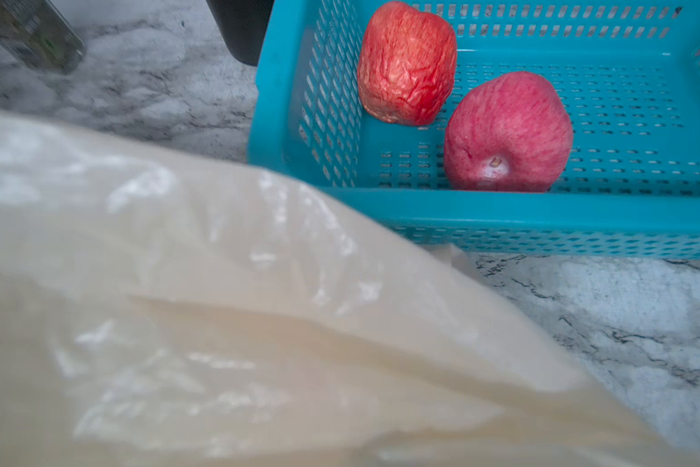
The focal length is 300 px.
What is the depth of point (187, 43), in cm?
32.0
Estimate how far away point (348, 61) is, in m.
0.216
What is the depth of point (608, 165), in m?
0.244
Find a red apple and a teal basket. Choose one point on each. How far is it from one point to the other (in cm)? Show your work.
Red apple: at (405, 71), depth ≈ 20.3 cm
Teal basket: at (688, 82), depth ≈ 27.2 cm
Offset across the image ≈ 26.3 cm
Depth offset = 27.2 - 20.3 = 6.9 cm
Distance = √(offset across the image² + depth offset²) = √(26.3² + 6.9²) = 27.2 cm
